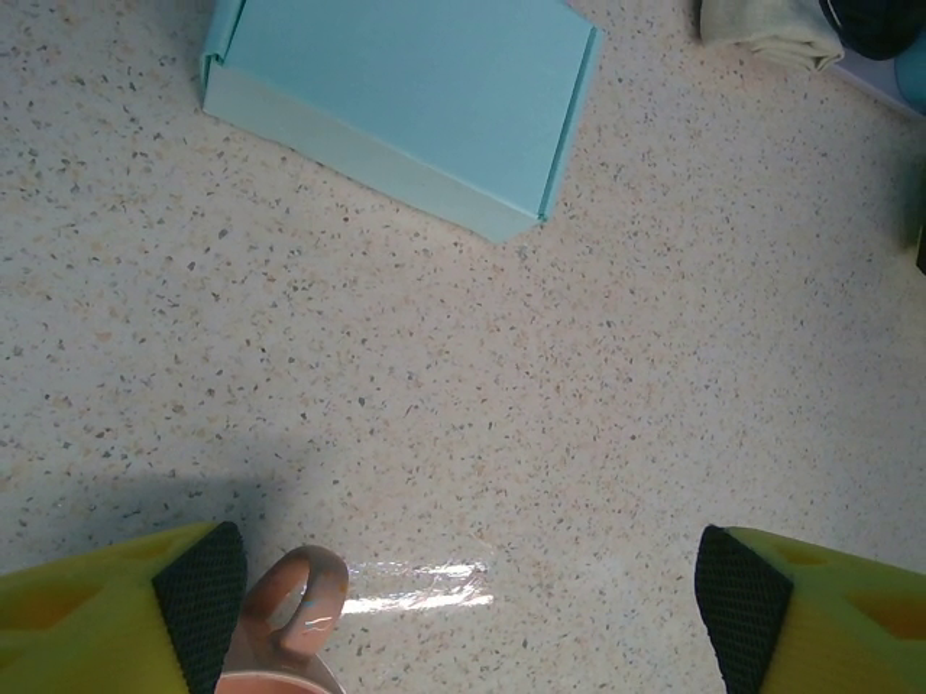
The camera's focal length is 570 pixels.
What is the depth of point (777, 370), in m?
0.41
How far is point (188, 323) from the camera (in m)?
0.23
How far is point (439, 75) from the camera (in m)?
0.23
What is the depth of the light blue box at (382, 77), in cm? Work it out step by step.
Physical size ≈ 15.4 cm
Edge pixels: (212, 27), (571, 134)
Size in the image = √((571 - 212)² + (134 - 27)²) = 375 px
Distance = focal length × physical size / size in the image = 570 × 15.4 / 375 = 23.4 cm
